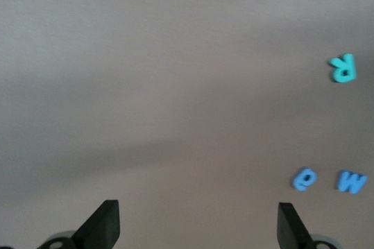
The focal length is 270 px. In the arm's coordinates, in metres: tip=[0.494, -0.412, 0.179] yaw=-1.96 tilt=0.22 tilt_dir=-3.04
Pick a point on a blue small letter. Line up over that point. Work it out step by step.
Blue small letter: pixel (304, 179)
Where the gripper would land: (192, 123)
Offset right in the picture ≈ 0.153 m
Offset up in the picture ≈ -0.092 m
Picture right, in the arm's axes = (cos(yaw), sin(yaw)) = (cos(-1.96), sin(-1.96)) = (-0.379, -0.925)
Picture up, in the arm's axes = (-sin(yaw), cos(yaw)) = (0.925, -0.379)
Move = offset right × picture right + offset up × picture up = 0.153 × (-0.379, -0.925) + (-0.092) × (0.925, -0.379) = (-0.143, -0.107) m
Goal = tip + move = (0.494, -0.412) + (-0.143, -0.107) = (0.351, -0.519) m
Length of the move = √((-0.143)² + (-0.107)²) = 0.179 m
Lined up before the move (within 0.02 m)? 0.179 ≥ 0.02, so no
